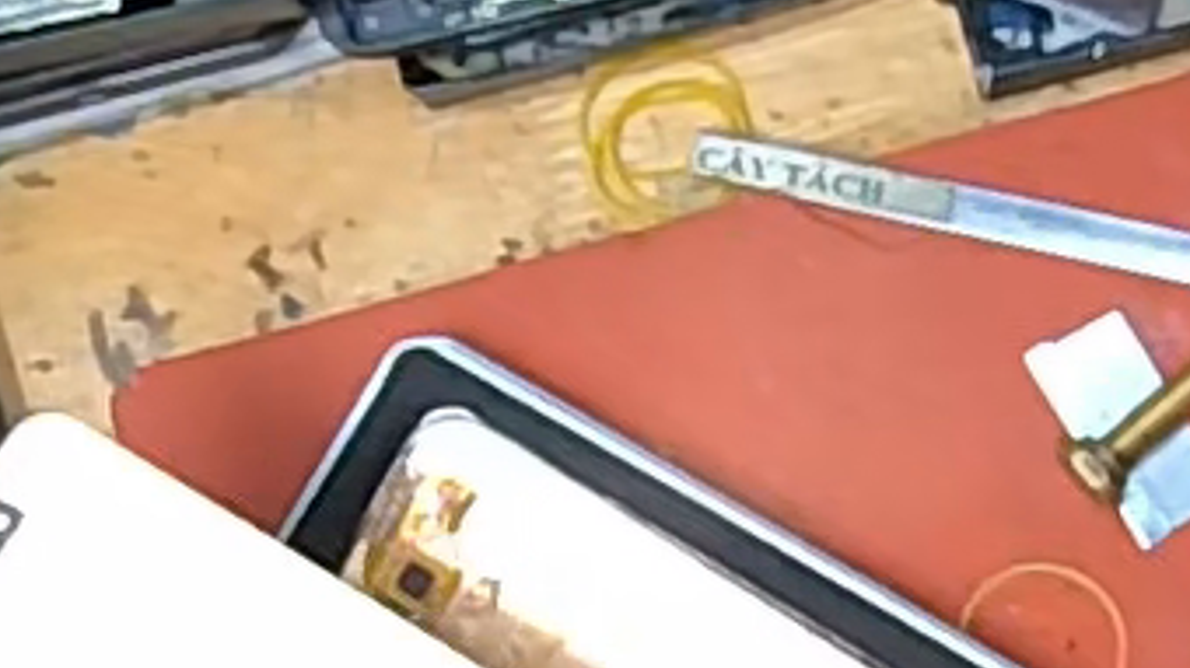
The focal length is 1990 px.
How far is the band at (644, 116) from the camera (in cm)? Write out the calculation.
Opposite edges: (594, 194), (730, 64)
Physical size ≈ 3.5 cm
Size in the image = √((730 − 594)² + (194 − 64)²) = 188 px
Distance = focal length × physical size / size in the image = 1990 × 3.5 / 188 = 37.0 cm
